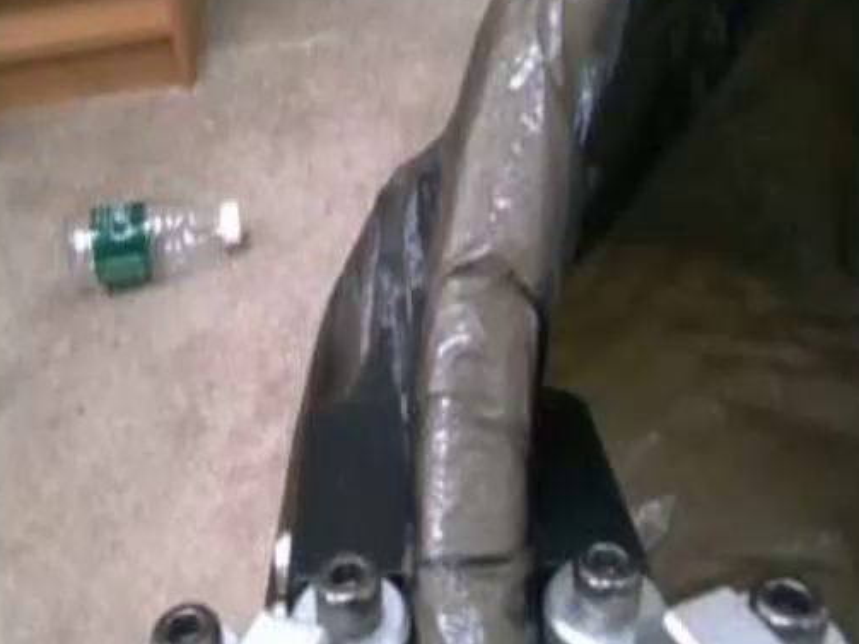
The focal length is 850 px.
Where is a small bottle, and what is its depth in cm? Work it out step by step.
Position in the image: (130, 245)
Edge pixels: (66, 252), (243, 232)
Apparent size = √((243 − 66)² + (252 − 232)²) = 178 px
Real size ≈ 17.3 cm
Depth = focal length × real size ÷ apparent size = 850 × 17.3 ÷ 178 = 82.6 cm
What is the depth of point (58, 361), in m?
0.811
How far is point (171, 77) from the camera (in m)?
1.082
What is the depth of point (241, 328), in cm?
81.2
